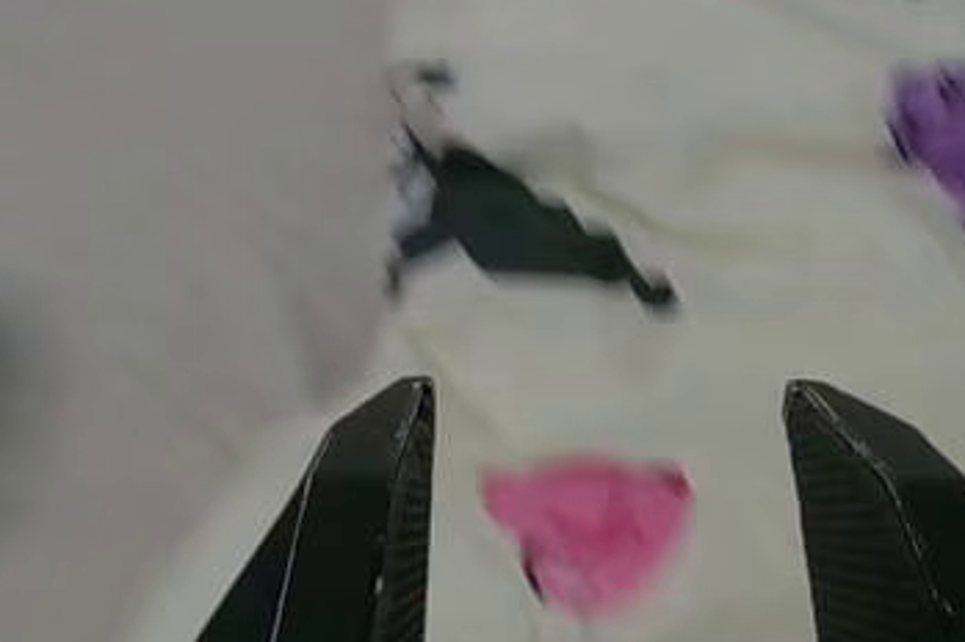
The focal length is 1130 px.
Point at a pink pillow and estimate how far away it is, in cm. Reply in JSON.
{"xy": [595, 527], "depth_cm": 36.8}
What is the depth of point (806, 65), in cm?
54.4
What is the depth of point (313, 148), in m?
0.604
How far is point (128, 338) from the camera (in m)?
0.517
